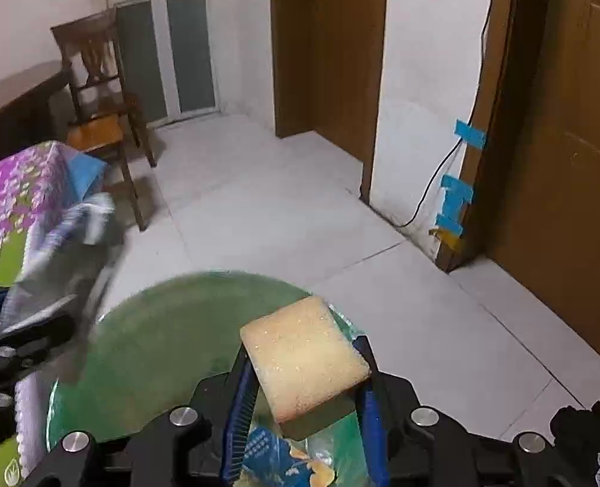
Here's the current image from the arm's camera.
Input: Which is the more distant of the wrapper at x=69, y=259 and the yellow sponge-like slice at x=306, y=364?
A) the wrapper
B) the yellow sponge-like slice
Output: A
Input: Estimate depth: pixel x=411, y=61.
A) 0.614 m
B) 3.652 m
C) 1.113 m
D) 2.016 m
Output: C
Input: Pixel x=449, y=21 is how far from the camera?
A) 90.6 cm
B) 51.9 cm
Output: A
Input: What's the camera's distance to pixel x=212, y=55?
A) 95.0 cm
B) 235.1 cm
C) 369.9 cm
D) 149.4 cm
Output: B
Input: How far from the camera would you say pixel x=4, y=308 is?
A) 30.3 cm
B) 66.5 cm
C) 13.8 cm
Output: C
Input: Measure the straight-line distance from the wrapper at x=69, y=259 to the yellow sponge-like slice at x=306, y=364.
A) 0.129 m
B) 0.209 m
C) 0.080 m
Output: A
